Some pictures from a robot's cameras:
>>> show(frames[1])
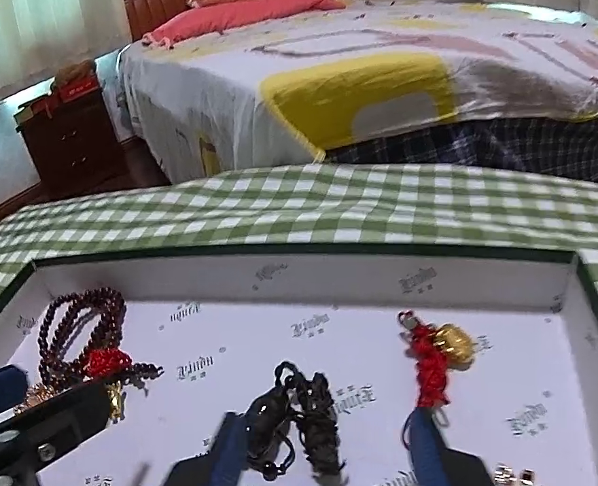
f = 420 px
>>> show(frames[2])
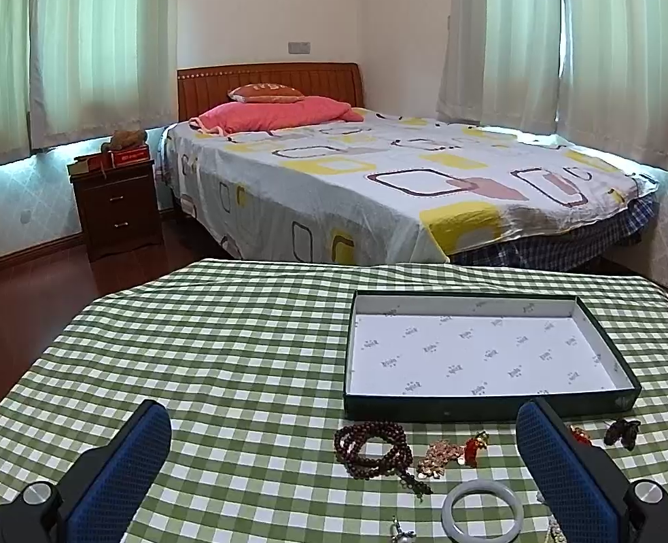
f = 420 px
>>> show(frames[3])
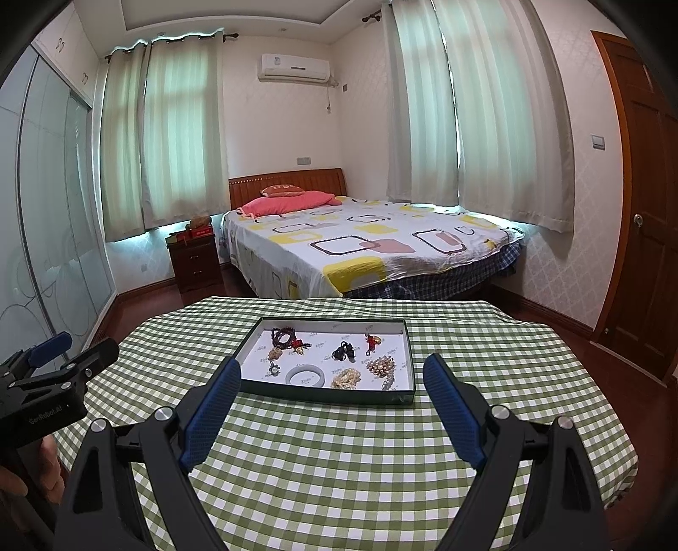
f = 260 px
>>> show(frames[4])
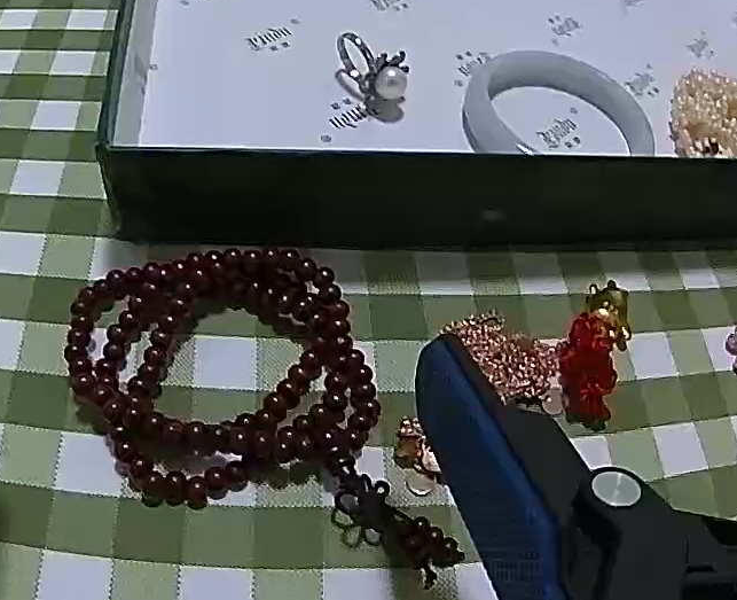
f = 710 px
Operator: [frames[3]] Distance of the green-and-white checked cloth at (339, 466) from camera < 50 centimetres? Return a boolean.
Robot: True
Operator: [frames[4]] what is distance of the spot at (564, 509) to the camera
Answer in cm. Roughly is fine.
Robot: Approx. 8 centimetres
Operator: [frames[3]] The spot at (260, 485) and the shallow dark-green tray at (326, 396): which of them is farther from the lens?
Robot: The shallow dark-green tray at (326, 396)
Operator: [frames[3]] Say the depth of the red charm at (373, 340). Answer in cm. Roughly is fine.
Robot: Approx. 53 centimetres
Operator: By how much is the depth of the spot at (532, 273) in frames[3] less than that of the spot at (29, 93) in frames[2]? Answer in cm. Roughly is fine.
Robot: 32 centimetres
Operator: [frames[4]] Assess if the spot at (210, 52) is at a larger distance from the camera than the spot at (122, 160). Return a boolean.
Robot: True
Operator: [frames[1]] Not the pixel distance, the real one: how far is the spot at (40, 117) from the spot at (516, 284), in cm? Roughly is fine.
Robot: Approx. 212 centimetres
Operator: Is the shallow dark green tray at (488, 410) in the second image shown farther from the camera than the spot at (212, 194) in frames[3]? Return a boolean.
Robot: False
